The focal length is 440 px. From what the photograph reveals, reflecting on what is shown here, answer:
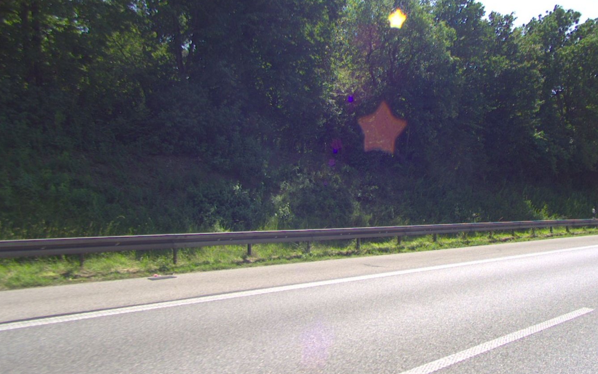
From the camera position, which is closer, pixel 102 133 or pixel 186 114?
pixel 102 133

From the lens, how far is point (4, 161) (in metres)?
13.9

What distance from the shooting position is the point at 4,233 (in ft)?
36.5

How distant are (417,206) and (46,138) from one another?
1625 cm

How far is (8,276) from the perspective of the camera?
27.3ft

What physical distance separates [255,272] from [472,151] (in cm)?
2471

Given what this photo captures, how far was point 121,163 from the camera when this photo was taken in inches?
626

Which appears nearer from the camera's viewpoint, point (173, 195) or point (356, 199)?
point (173, 195)

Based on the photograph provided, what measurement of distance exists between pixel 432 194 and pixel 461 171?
6.25m

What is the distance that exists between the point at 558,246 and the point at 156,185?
47.4 feet

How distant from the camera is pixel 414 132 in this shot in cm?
2789

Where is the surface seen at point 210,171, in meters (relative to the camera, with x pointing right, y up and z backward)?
(-3.59, 0.59, -18.29)

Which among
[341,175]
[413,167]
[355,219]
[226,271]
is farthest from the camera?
[413,167]

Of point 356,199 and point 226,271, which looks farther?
point 356,199

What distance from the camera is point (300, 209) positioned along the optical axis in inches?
713

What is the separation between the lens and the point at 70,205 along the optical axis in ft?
42.8

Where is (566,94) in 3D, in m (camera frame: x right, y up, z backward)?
(29.18, 9.70, -47.55)

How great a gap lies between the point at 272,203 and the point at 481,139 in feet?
60.1

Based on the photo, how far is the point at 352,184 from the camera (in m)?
21.7

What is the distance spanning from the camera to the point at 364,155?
2396cm

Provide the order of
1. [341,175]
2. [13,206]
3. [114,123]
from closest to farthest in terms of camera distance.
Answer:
[13,206], [114,123], [341,175]

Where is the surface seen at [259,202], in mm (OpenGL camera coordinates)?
(-1462, -565, -16595)

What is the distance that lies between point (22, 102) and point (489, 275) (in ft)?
51.0
